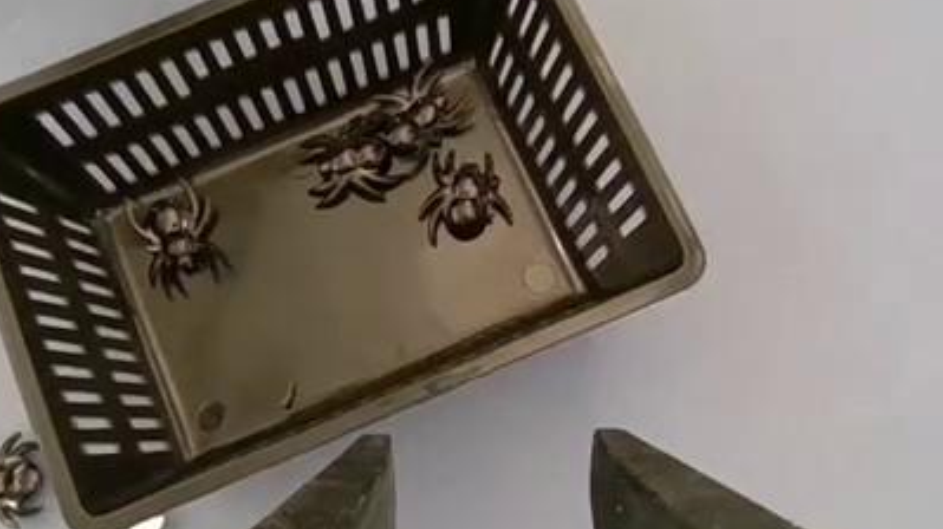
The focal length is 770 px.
How much left-right adjustment before the fingers are lined up with the black basket located at (x=194, y=374)? Left by 7.6 cm
What's the image-vertical offset of the dark plastic spider located at (x=462, y=206) from the gripper's line in the wrist camera? Up by 1.4 cm
In the approach direction, what's the distance between the fingertips and the black basket located at (x=194, y=374)? 11.5 cm
The dark plastic spider located at (x=462, y=206) is how far from the camera? 23.1 cm
